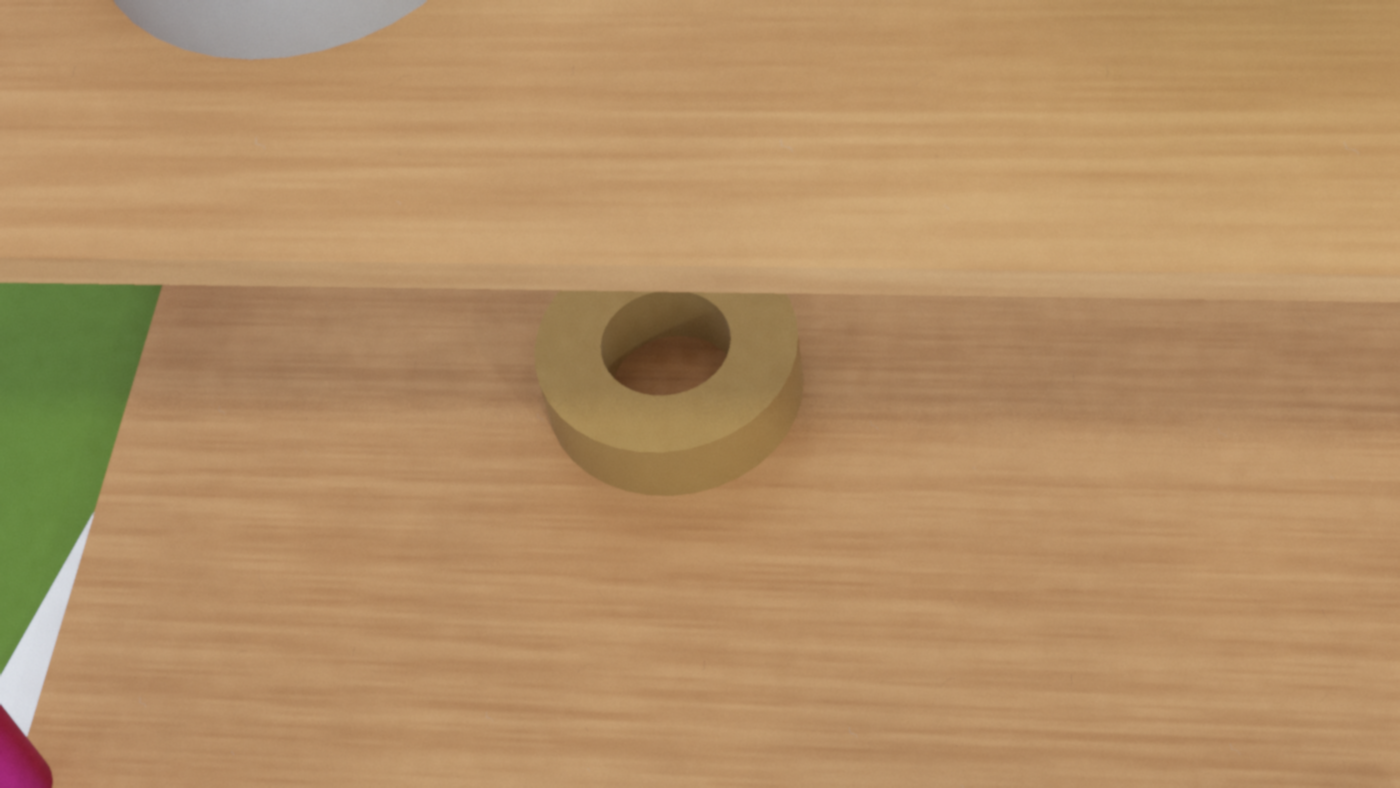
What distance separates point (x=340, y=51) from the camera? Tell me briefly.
Point (x=340, y=51) appears at a camera distance of 14.2 in.

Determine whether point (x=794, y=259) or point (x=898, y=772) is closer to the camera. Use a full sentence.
Between point (x=794, y=259) and point (x=898, y=772), the lens is nearest to point (x=794, y=259).

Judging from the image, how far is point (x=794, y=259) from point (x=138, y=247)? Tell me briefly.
The straight-line distance between point (x=794, y=259) and point (x=138, y=247) is 4.0 in.

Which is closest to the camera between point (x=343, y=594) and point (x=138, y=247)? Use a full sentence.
Of the two, point (x=343, y=594) and point (x=138, y=247), the one nearest the camera is point (x=138, y=247).

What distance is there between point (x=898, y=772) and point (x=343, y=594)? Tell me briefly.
The estimated distance from point (x=343, y=594) to point (x=898, y=772) is 5.5 in.

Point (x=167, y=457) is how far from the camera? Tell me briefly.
The camera depth at point (x=167, y=457) is 22.2 in.

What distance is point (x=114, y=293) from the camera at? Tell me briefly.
Measured from the camera, point (x=114, y=293) is 24.0 in away.

